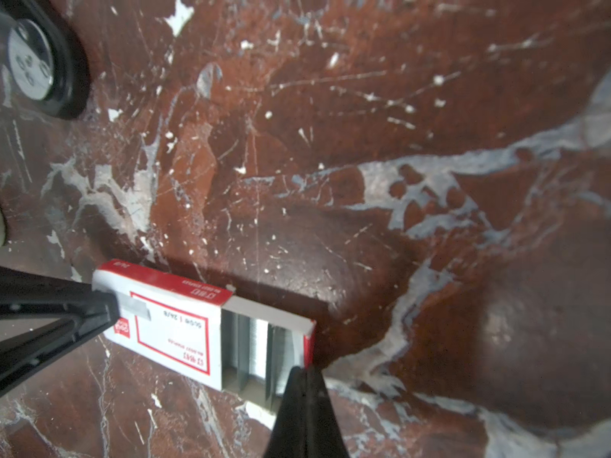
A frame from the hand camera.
how far pixel [416, 126] from the staple box at [178, 333]
11.5 centimetres

What's the range from the camera to the tray at [274, 315]?
9.4 centimetres

Depth to the staple box at [178, 333], please.
10.8 centimetres

What's the camera depth reading for pixel [40, 395]?
20.0 centimetres

what depth is pixel [236, 257] at
10.4 centimetres

Pixel [84, 183] is less than 30 centimetres from camera, true?
Yes

Camera distance of pixel [190, 202]?
10.7 centimetres

How far do you reckon pixel [190, 202] is from the tray at [274, 315]?
5.6 centimetres

